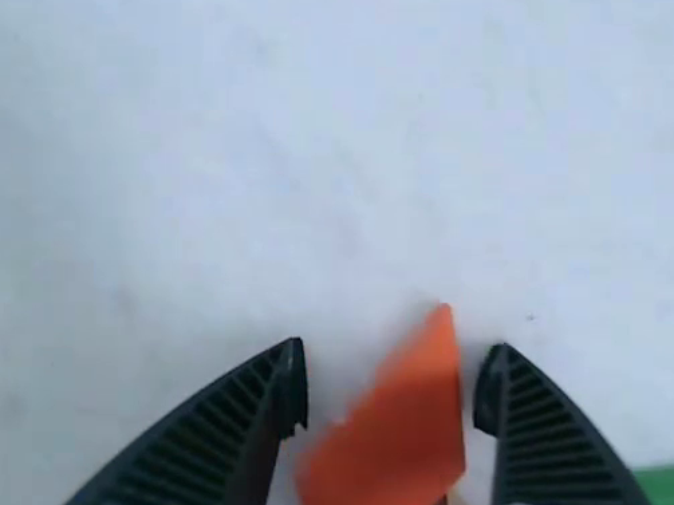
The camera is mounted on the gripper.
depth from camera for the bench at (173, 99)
Approx. 11.6 centimetres.

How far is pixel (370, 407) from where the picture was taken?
Approx. 12.3 centimetres.

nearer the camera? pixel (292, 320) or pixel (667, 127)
Pixel (667, 127).

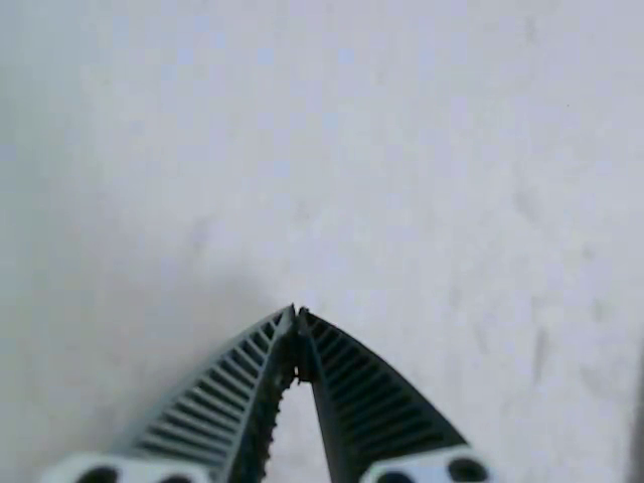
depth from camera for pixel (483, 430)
Approx. 13.9 centimetres.

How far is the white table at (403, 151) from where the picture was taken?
Approx. 15.6 centimetres.

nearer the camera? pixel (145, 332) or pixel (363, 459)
Pixel (363, 459).

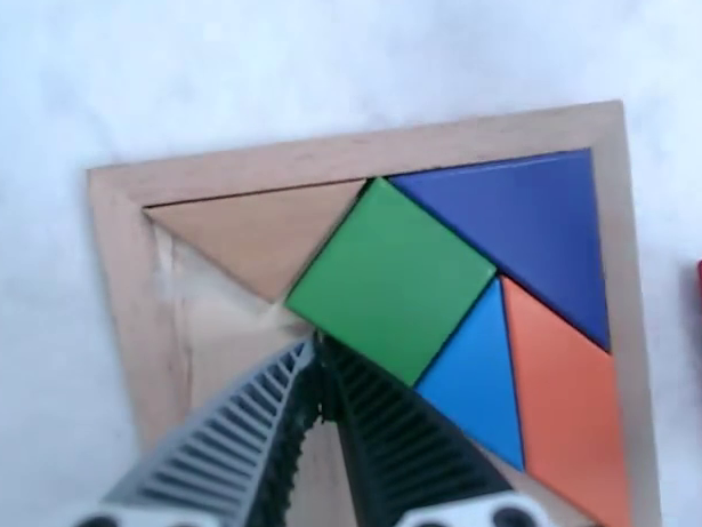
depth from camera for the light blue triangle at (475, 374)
Approx. 12.1 centimetres.

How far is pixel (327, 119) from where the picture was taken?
Approx. 12.2 centimetres.

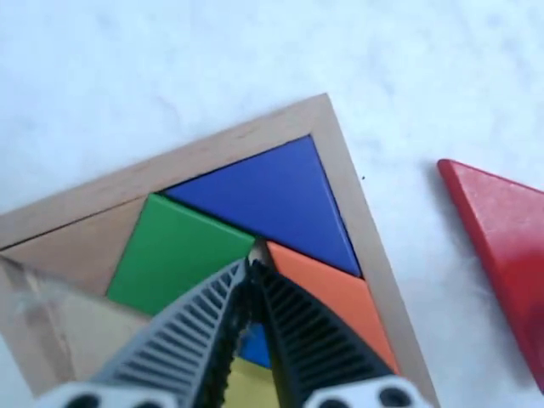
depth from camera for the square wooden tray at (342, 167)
Approx. 12.1 centimetres.

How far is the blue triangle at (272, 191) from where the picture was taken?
Approx. 11.9 centimetres.

